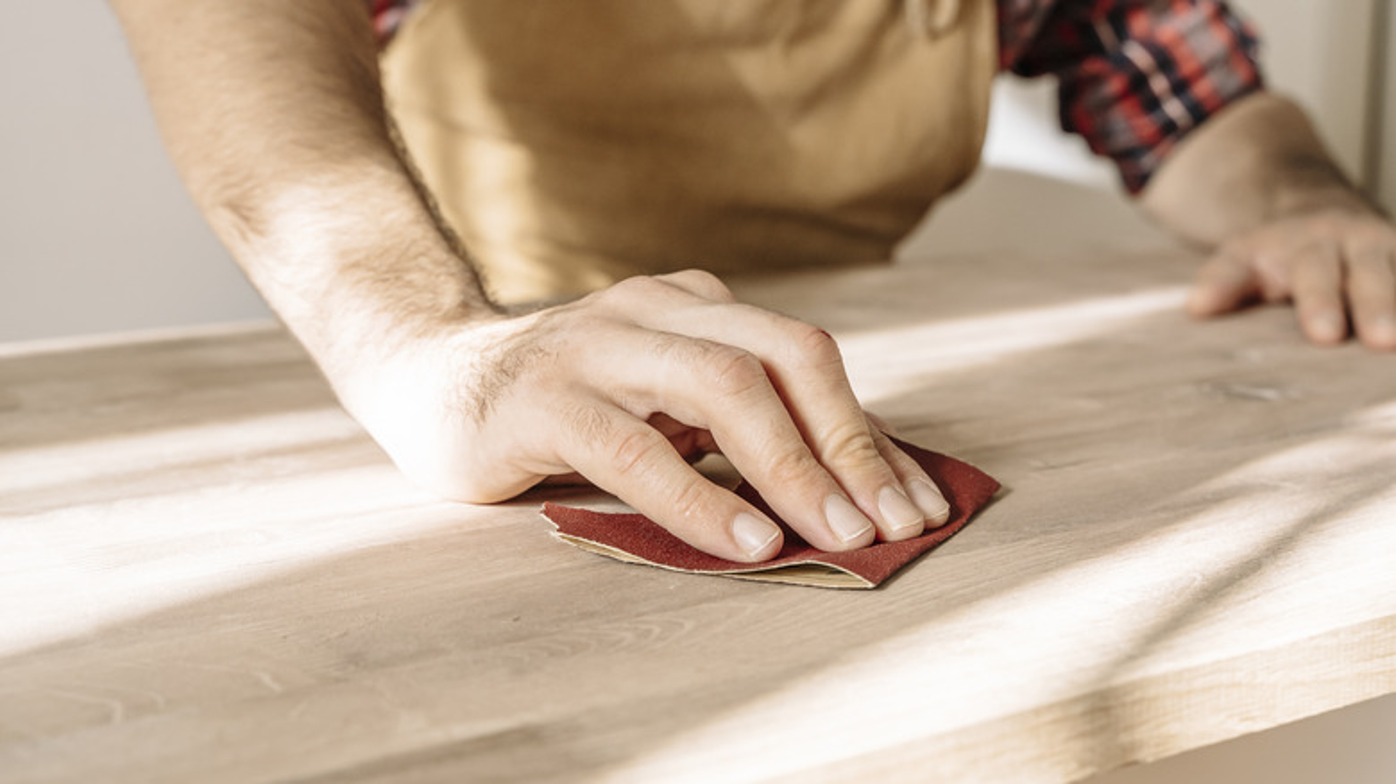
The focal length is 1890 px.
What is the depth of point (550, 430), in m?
0.555
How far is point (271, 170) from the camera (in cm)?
67.2
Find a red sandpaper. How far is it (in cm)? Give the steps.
Location: (793, 550)
Edge pixels: (557, 536), (997, 489)
Apparent size = √((997 - 557)² + (536 - 489)²) = 443 px
True size ≈ 12.5 cm
Distance from the camera = focal length · true size / apparent size = 1890 · 12.5 / 443 = 53.3 cm
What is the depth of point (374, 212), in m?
0.662
